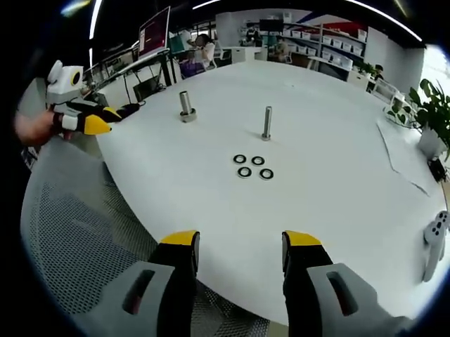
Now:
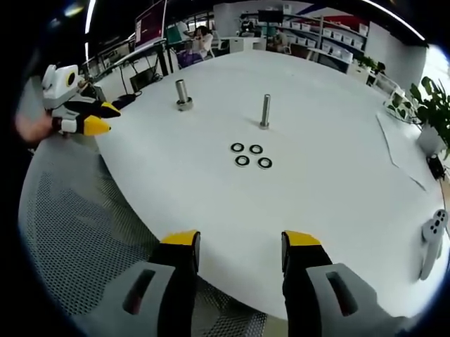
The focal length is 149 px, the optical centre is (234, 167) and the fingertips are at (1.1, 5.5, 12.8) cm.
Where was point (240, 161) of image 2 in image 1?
[242, 172]
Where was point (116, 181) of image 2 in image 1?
[118, 186]
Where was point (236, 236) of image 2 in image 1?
[237, 242]
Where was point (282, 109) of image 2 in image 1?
[283, 120]
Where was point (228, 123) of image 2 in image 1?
[230, 135]
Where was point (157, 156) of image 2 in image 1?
[160, 166]
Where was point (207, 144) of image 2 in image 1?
[210, 155]
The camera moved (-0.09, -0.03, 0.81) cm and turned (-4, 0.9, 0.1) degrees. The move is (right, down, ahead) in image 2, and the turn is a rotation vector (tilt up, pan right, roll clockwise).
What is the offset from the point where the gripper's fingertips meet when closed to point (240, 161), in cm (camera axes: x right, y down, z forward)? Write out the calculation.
In image 1: (242, 172)
Lens distortion: small
With the camera's turn undone = (242, 172) rotated by (4, -0.9, -0.1) degrees = (240, 162)
Disparity in y = 162 - 161 = 1 px, too small to triangulate
Depth by eye ≈ 20.4 cm
Right of the camera = (x - centre x) × depth / focal length = (240 - 234) × 20.4 / 149 = 0.8 cm
Down from the camera = (y - centre y) × depth / focal length = (161 - 167) × 20.4 / 149 = -0.8 cm
Offset = (right, down, depth) - fingertips = (0.8, -0.8, 20.4) - (1.1, 5.5, 12.8) = (-0.3, -6.3, 7.6) cm
Between the fingers? no
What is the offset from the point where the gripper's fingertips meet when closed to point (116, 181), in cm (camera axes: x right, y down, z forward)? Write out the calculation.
In image 1: (118, 186)
Lens distortion: too large to triangulate
Depth by eye ≈ 18.9 cm
Right of the camera ≈ -19.8 cm
Down from the camera ≈ 2.3 cm
Offset = (right, down, depth) - fingertips = (-19.8, 2.3, 18.9) - (1.1, 5.5, 12.8) = (-20.9, -3.2, 6.1) cm
Between the fingers? no
